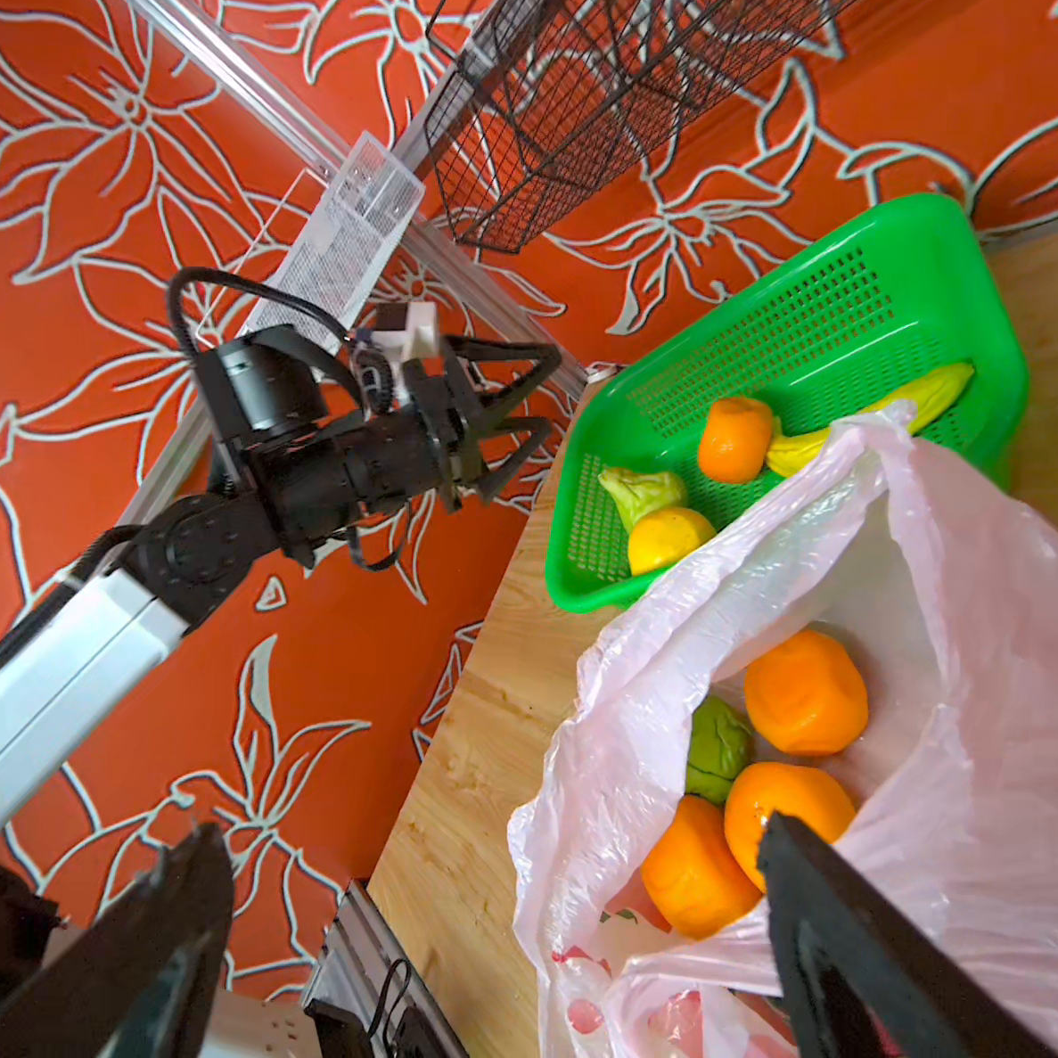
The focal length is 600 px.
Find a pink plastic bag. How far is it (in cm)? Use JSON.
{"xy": [1032, 832], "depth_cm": 16.1}
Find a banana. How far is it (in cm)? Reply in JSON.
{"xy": [943, 383], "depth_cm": 42.8}
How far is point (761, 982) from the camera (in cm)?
18.0
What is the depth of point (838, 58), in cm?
45.2
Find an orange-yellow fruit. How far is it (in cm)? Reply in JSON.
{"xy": [700, 889], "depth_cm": 35.5}
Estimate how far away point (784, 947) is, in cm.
8.8
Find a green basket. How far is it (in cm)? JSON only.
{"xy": [884, 306], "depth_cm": 50.0}
